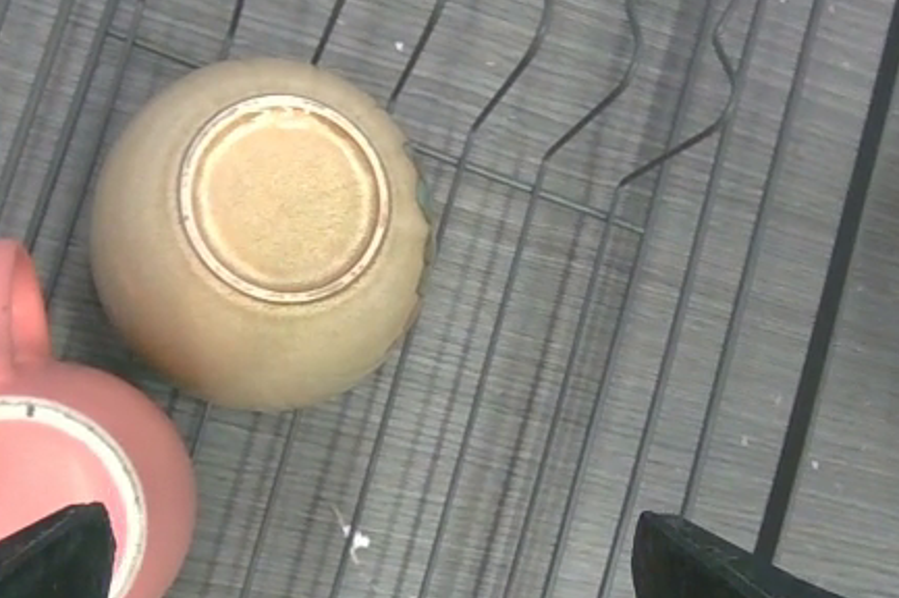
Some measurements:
Query: If this photo were printed and then turned round through a full circle, which side would the bowl at [258, 216] be on, left or right?
Result: Left.
Query: If the pink cup at [38, 439] were knocked straight sideways toward the closer of the photo's left and right edges, which edge would it head for, right or left?
Result: Left.
